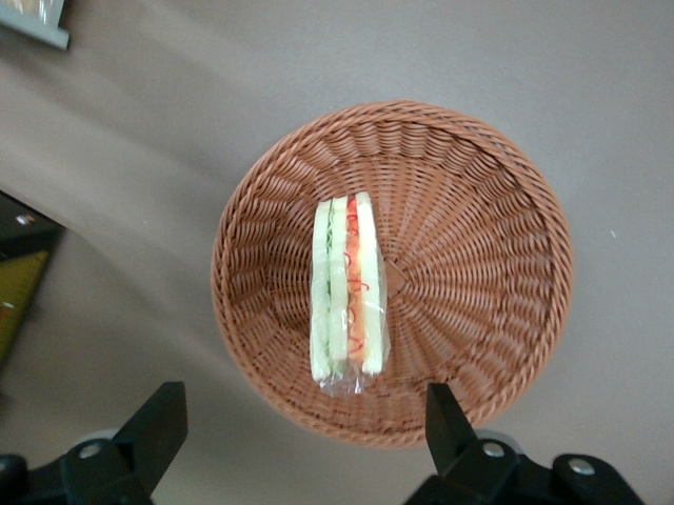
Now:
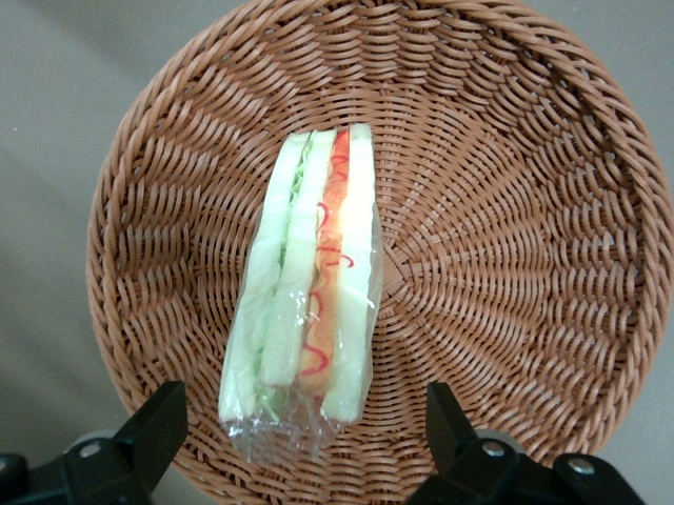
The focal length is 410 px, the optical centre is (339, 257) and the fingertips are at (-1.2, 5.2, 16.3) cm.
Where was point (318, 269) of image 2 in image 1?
[350, 293]
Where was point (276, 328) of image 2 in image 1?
[333, 331]
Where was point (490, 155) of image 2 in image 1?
[450, 192]
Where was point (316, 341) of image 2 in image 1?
[355, 334]
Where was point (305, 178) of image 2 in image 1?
[334, 236]
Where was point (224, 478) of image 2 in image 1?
[313, 417]
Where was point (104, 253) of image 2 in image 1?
[223, 295]
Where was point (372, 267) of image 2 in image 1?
[379, 288]
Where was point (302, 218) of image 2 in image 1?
[336, 264]
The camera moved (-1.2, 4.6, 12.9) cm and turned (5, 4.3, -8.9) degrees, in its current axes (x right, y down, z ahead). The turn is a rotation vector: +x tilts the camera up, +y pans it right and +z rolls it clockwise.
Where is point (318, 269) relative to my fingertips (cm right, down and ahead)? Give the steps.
Match in image 1: (350, 293)
Lens distortion: small
With the camera's turn undone = (350, 293) rotated by (-5, -4.3, 8.9) degrees = (311, 328)
Disparity in y = 328 - 269 = 59 px
Pixels from centre = 328 - 257 = 71 px
Depth = (focal length × move down - pixels from centre × move ahead) / disparity = (410 × 4.6 - 71 × 12.9) / 59 = (1886 - 915.9) / 59 = 970.1 / 59 = 16.4 cm
Right of the camera = (x - centre x) × depth / focal length = (318 - 339) × 16.4 / 410 = -0.8 cm
Down from the camera = (y - centre y) × depth / focal length = (269 - 257) × 16.4 / 410 = 0.5 cm
From the fingertips = (right, down, depth) - fingertips = (-0.8, 0.5, 16.4) - (-1.2, 5.2, 16.3) = (0.4, -4.7, 0.1) cm
Between the fingers? no
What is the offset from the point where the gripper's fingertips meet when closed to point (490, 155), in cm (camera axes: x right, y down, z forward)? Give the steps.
Match in image 1: (450, 192)
Lens distortion: small
With the camera's turn undone = (450, 192) rotated by (-5, -4.3, 8.9) degrees = (423, 244)
Disparity in y = 244 - 155 = 89 px
Pixels from centre = 244 - 257 = -13 px
Depth = (focal length × move down - pixels from centre × move ahead) / disparity = (410 × 4.6 - (-13) × 12.9) / 89 = (1886 - (-167.7)) / 89 = 2053.7 / 89 = 23.1 cm
Right of the camera = (x - centre x) × depth / focal length = (490 - 339) × 23.1 / 410 = 8.5 cm
Down from the camera = (y - centre y) × depth / focal length = (155 - 257) × 23.1 / 410 = -5.7 cm
From the fingertips = (right, down, depth) - fingertips = (8.5, -5.7, 23.1) - (-1.2, 5.2, 16.3) = (9.7, -10.9, 6.8) cm
Between the fingers? no
